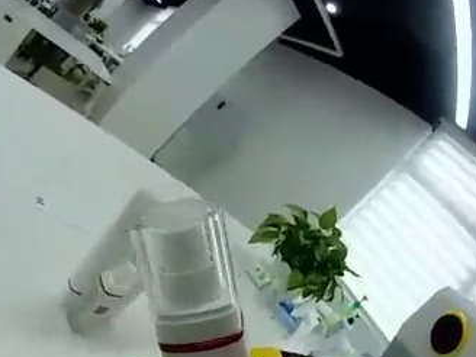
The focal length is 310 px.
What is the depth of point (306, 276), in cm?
96.1
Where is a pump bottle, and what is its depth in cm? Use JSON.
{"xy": [192, 319], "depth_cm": 8.7}
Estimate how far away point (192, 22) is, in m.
2.285
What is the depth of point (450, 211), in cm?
185.0
